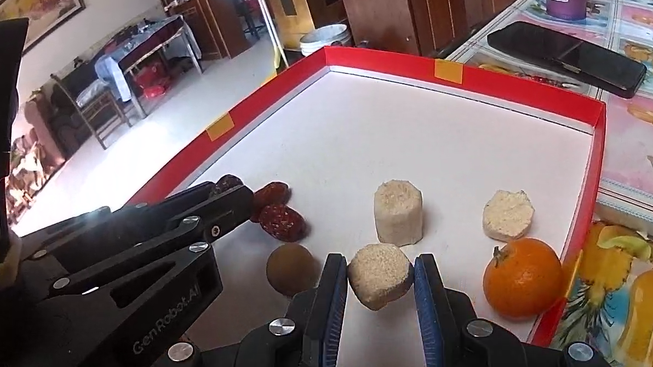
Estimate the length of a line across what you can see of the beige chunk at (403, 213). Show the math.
Physical size ≈ 2.3 cm
Edges: (374, 213), (422, 213)
Size in pixels = 422 - 374 = 48 px
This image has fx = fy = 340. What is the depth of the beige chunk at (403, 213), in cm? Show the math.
Depth = focal length * physical size / size in pixels = 340 * 2.3 / 48 = 16.3 cm
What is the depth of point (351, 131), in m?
0.248
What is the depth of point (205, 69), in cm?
322.2
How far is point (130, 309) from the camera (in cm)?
6.7
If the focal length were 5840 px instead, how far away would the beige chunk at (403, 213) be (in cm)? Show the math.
Depth = focal length * physical size / size in pixels = 5840 * 2.3 / 48 = 279.8 cm
